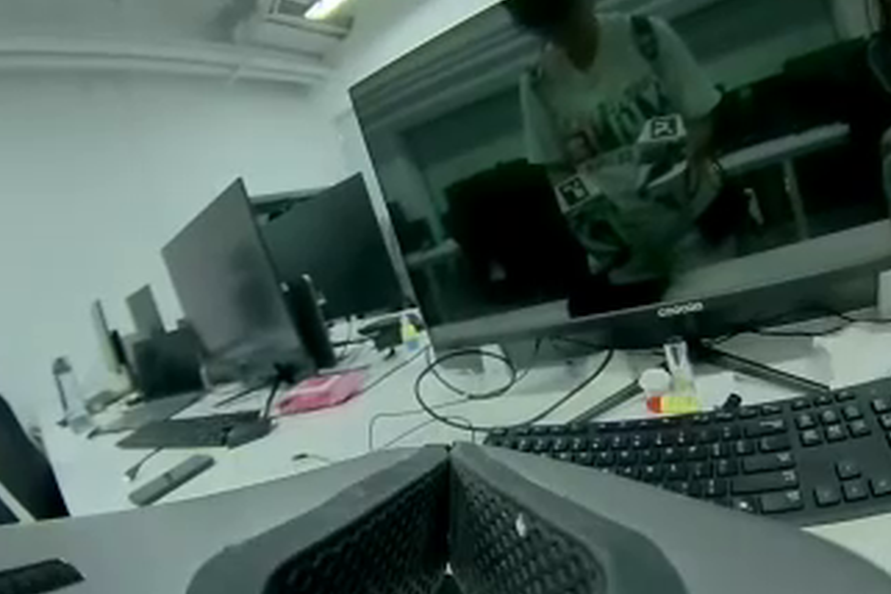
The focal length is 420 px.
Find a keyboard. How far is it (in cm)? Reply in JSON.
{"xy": [711, 462], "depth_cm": 26.4}
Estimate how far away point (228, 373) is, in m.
1.06
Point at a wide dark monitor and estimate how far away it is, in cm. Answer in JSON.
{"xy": [223, 273], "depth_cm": 85.0}
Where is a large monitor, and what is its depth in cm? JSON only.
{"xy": [328, 240], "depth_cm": 115.3}
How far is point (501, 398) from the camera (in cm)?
55.3
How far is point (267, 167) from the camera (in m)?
3.48
